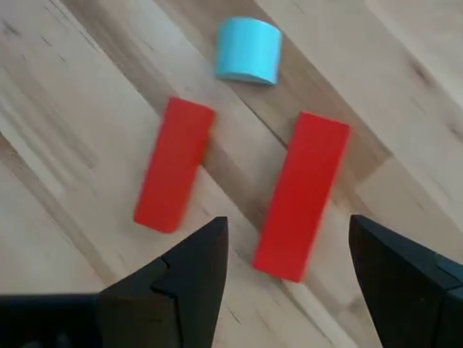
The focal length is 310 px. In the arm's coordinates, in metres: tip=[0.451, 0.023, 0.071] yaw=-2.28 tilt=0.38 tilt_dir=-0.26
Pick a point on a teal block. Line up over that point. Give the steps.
Teal block: at (248, 50)
Going straight down, the gripper lands at: (301, 208)
Gap right in the image: about -0.028 m
Gap up in the image: about 0.084 m
Image right, in the arm's axes = (cos(yaw), sin(yaw)) = (cos(-2.28), sin(-2.28)) = (-0.651, -0.759)
Image up, in the arm's axes = (-sin(yaw), cos(yaw)) = (0.759, -0.651)
Move = gap right * image right + gap up * image up = -0.028 * (-0.651, -0.759) + 0.084 * (0.759, -0.651) = (0.082, -0.033) m
New position = tip + move = (0.451, 0.023) + (0.082, -0.033) = (0.533, -0.010) m
Length of the move = sqrt(0.082^2 + (-0.033)^2) = 0.088 m
Lined up already (within 0.02 m)? 0.088 >= 0.02, so no
